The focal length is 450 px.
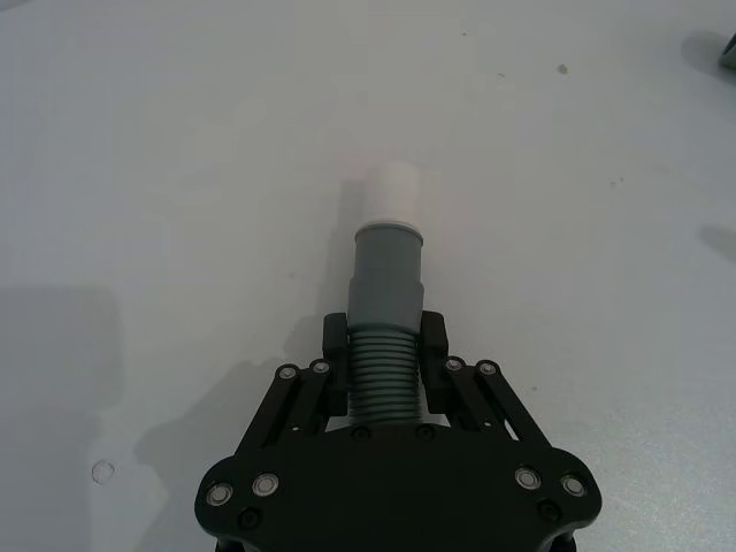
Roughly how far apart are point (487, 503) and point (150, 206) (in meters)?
0.192

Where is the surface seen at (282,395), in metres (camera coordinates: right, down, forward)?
(-0.026, 0.036, 0.140)

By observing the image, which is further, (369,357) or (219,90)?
(219,90)

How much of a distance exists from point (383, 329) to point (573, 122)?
151 mm

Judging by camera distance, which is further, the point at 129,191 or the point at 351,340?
the point at 129,191

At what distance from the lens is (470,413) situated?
5.14 inches

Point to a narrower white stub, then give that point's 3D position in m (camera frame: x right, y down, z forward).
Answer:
(388, 190), at (0.008, -0.034, 0.178)

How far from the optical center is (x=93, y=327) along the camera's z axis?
0.624 feet

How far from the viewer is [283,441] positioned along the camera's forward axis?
0.392ft

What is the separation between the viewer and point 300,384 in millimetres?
146

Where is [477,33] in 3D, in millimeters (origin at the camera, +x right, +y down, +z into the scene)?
(61, -135, 248)

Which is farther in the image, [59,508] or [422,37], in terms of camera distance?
[422,37]

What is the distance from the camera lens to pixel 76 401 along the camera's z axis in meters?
0.178

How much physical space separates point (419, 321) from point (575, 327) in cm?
7.0

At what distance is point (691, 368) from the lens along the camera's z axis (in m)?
0.176

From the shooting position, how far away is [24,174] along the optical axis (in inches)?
8.72

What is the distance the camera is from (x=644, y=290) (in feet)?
0.621

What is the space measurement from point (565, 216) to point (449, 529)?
15.7 cm
